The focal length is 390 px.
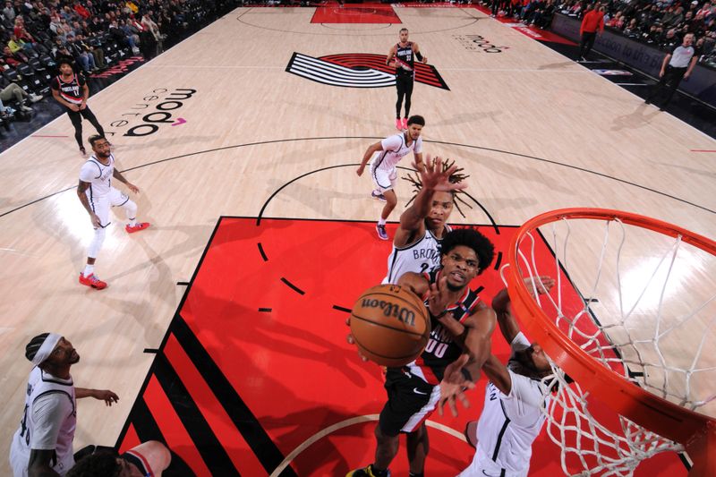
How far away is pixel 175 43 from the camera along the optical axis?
14.6m

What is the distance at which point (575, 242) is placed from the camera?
5320 mm

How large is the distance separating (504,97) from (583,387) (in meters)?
9.79

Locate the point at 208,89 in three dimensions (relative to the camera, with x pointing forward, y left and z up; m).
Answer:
(10.24, 3.94, 3.95)

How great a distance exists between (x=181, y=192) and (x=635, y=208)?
23.4 feet

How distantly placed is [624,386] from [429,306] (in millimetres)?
930

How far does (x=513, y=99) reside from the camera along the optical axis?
32.9ft

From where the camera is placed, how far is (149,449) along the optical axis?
2.59 m

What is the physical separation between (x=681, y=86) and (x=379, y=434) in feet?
44.4

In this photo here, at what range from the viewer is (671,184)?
263 inches

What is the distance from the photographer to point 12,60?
978 centimetres

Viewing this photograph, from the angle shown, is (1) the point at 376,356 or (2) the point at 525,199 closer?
(1) the point at 376,356

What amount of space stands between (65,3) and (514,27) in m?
18.1

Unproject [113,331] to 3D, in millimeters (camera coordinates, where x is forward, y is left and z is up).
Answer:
(3939, 2491, -947)

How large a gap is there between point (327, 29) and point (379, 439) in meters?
17.3

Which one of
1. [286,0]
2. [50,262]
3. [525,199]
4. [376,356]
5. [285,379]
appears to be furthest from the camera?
[286,0]

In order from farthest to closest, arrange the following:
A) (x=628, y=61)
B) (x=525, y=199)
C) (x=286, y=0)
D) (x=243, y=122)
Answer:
(x=286, y=0)
(x=628, y=61)
(x=243, y=122)
(x=525, y=199)

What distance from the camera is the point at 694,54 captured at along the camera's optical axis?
362 inches

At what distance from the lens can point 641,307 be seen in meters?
4.40

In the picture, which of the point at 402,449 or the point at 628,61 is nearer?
the point at 402,449

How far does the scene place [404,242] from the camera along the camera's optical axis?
2727 millimetres

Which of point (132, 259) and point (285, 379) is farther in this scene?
point (132, 259)

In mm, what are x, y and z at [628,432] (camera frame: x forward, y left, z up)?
(2318, -1621, -1163)
